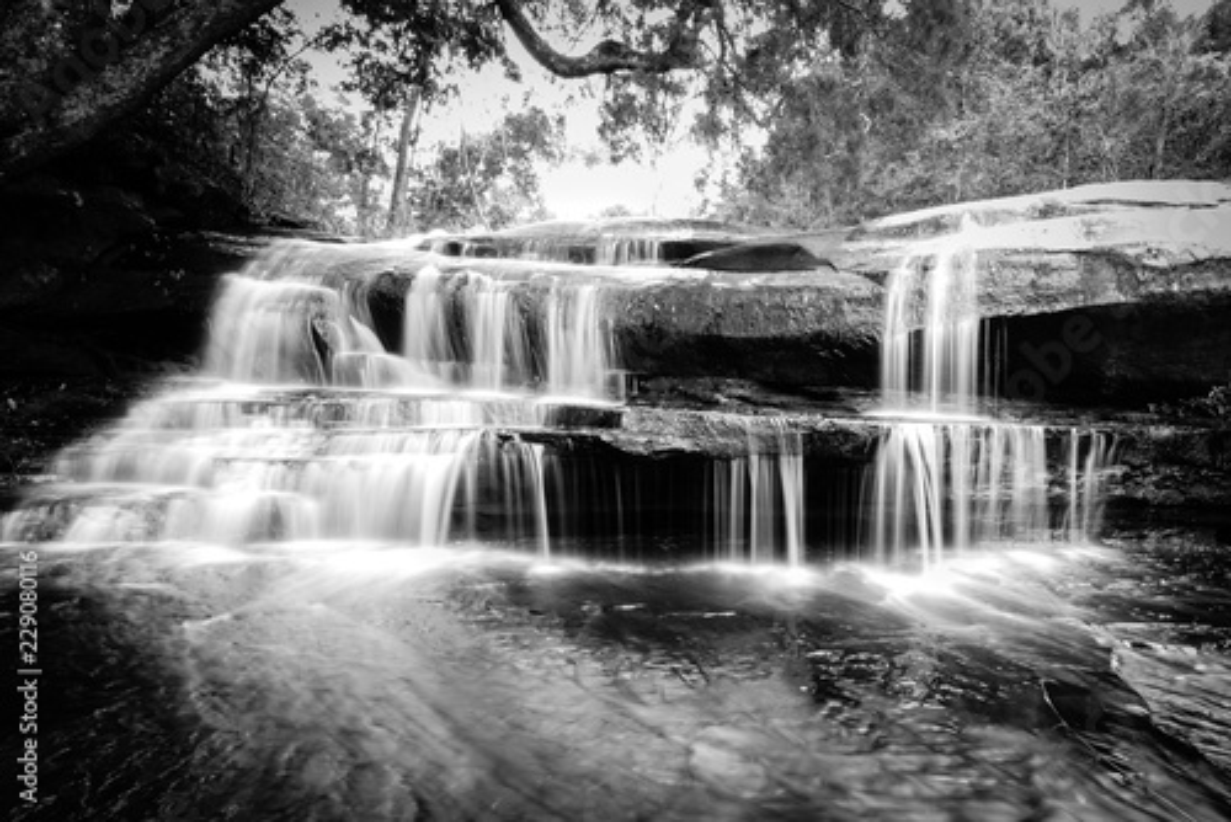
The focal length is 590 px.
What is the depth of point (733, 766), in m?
2.256
